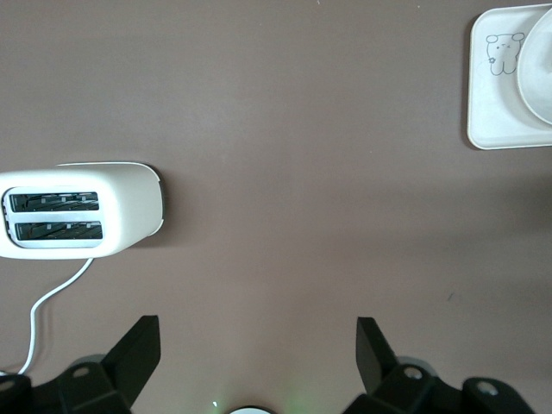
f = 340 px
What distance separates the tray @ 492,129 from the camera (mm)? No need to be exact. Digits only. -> 567
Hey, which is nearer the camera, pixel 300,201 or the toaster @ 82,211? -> toaster @ 82,211
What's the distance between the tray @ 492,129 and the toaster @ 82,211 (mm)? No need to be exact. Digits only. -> 666
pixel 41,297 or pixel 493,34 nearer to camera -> pixel 493,34
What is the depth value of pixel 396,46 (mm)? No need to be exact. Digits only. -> 554
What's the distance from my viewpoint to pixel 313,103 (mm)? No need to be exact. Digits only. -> 576
